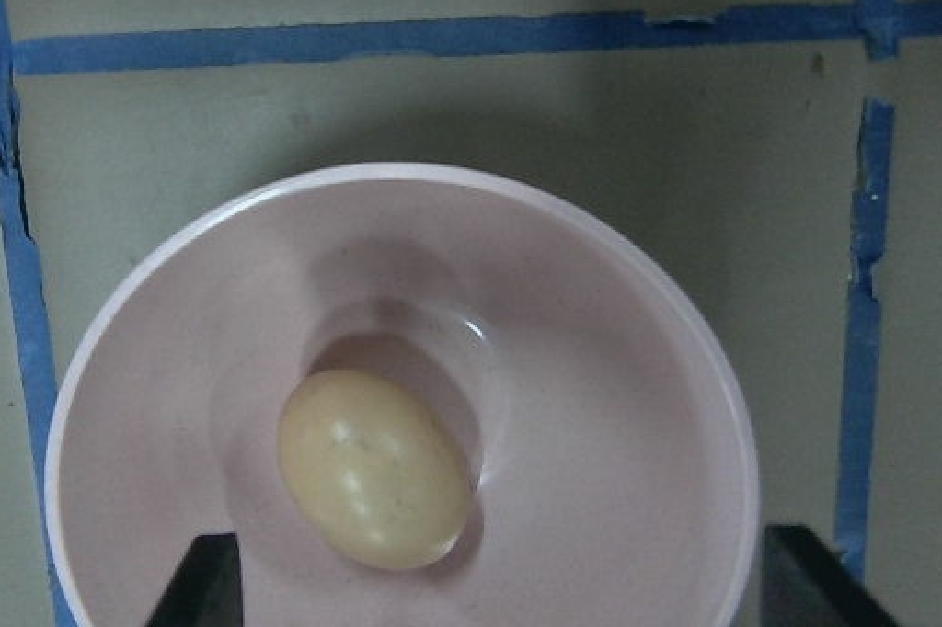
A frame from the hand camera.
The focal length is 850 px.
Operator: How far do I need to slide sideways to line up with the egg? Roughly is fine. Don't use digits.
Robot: Twenty-seven millimetres left.
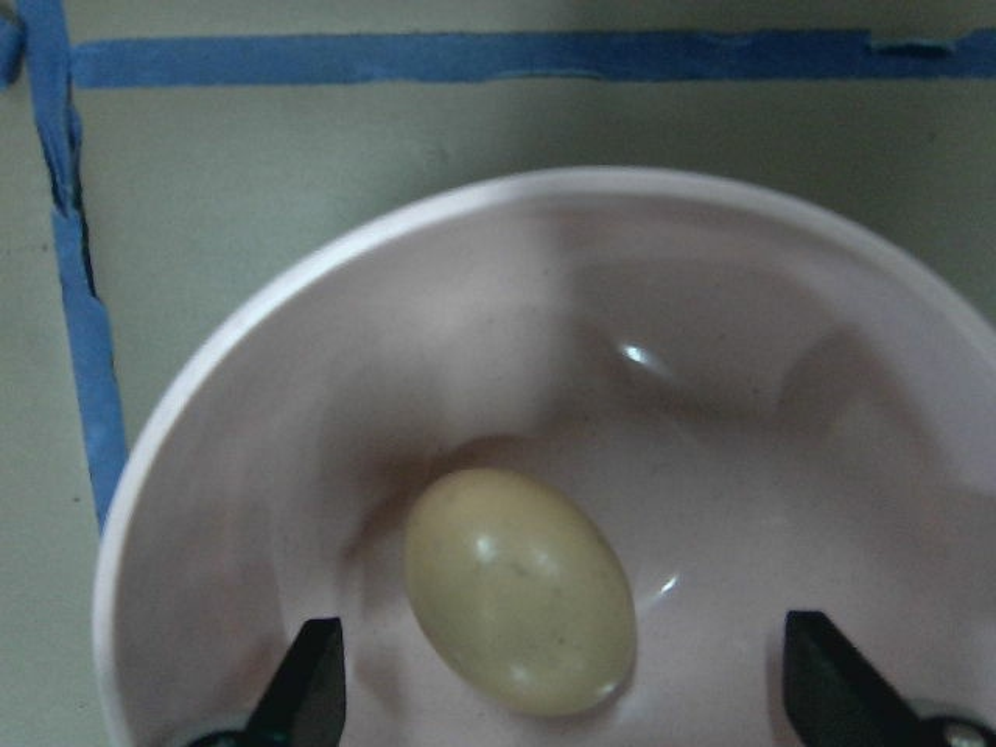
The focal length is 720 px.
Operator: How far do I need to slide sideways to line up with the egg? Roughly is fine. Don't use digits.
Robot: Nine millimetres left.
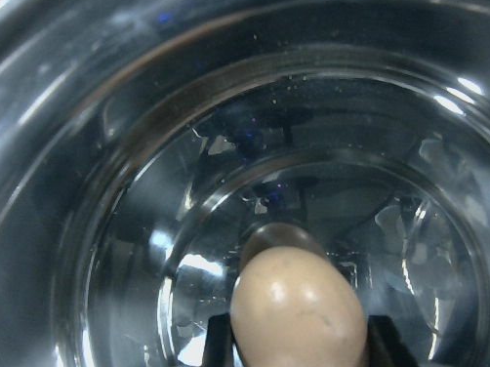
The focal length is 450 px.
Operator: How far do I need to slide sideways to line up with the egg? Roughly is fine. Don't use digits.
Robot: Two millimetres left.
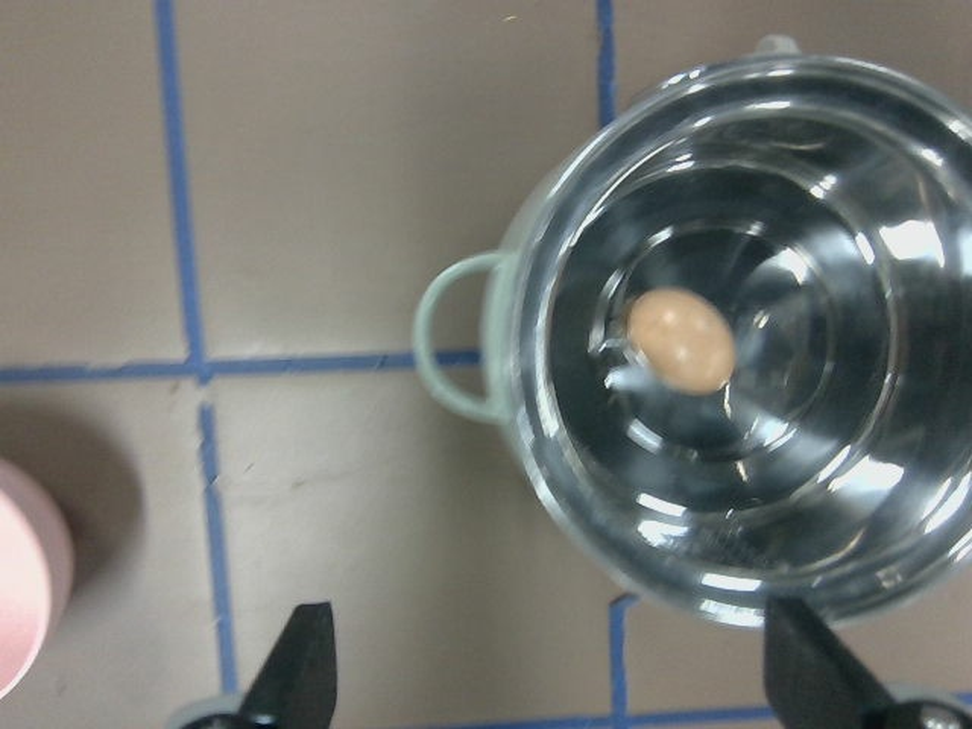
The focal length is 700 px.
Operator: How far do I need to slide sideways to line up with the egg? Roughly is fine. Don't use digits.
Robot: Seventy-eight millimetres right.
